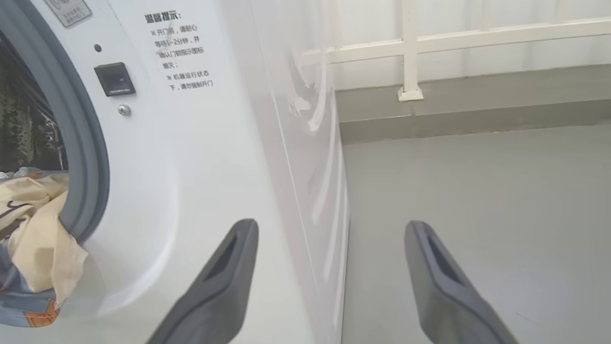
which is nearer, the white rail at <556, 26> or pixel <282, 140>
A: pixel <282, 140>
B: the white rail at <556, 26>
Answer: A
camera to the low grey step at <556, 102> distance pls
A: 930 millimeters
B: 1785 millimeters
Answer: A
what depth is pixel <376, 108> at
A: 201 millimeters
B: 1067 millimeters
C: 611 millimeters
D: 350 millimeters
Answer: B
